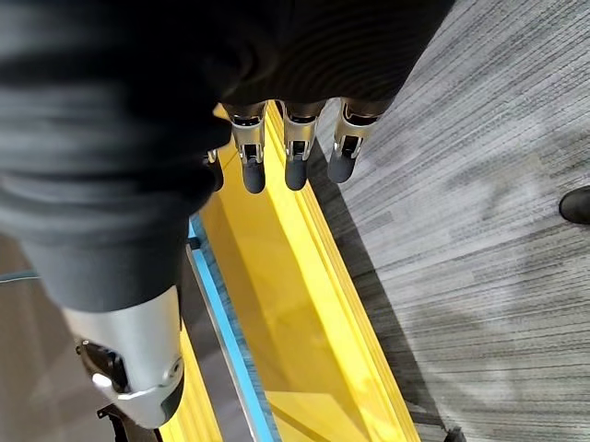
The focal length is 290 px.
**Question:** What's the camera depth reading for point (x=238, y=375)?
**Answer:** 45.3 inches

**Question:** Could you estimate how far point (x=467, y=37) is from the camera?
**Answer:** 19.2 inches

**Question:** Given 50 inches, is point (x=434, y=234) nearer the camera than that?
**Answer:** yes

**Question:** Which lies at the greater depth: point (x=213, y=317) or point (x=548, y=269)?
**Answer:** point (x=213, y=317)

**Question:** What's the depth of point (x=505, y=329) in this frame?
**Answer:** 21.2 inches

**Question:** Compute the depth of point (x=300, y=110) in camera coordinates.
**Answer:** 5.1 inches

